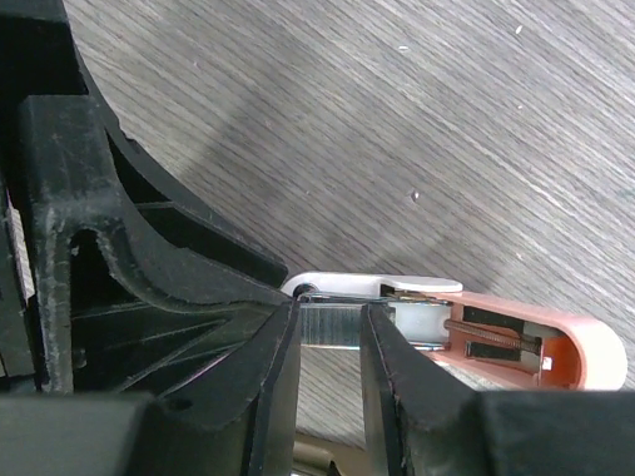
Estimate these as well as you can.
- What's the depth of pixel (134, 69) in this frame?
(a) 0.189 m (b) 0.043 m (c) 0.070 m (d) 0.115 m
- a
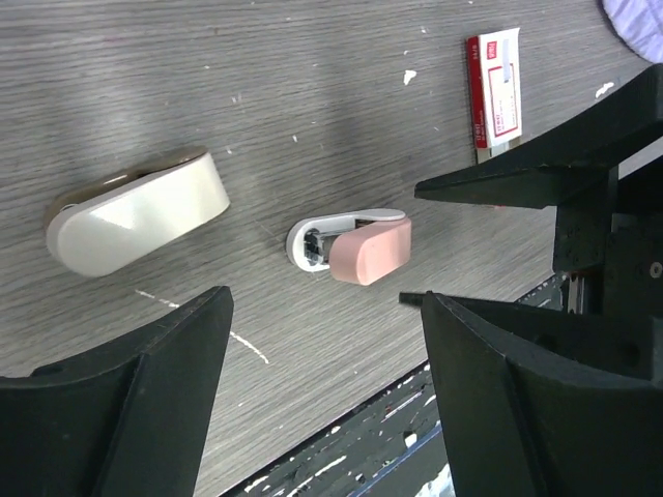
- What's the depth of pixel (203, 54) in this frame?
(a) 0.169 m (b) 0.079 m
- a
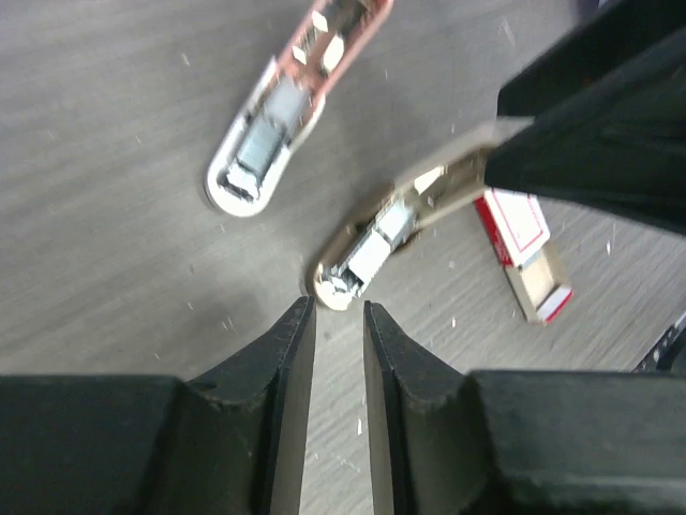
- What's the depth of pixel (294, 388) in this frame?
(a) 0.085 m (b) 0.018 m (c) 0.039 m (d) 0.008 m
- a
